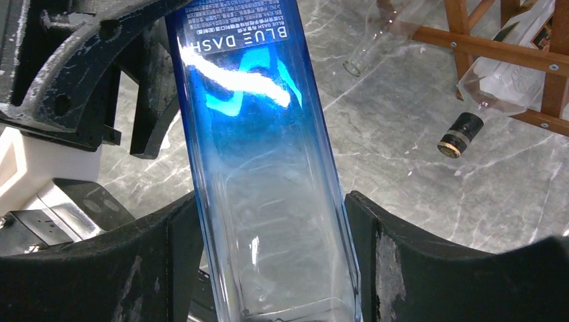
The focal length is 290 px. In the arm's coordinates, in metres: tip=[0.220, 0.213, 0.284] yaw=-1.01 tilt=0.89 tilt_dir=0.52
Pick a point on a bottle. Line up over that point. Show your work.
Bottle: pixel (275, 227)
Going straight down, the gripper lands at: (278, 196)
Error right in the image ≈ -0.002 m
Error up in the image ≈ -0.011 m
Image right, in the arm's axes = (cos(yaw), sin(yaw)) = (cos(-1.01), sin(-1.01)) = (0.532, -0.847)
Image up, in the arm's axes = (-sin(yaw), cos(yaw)) = (0.847, 0.532)
Move = error right * image right + error up * image up = -0.002 * (0.532, -0.847) + (-0.011) * (0.847, 0.532) = (-0.010, -0.004) m
Goal = tip + move = (0.220, 0.213) + (-0.010, -0.004) = (0.210, 0.209) m
Distance to move = sqrt((-0.010)^2 + (-0.004)^2) = 0.011 m
Lined up before the move (within 0.02 m)? 0.011 < 0.02, so yes
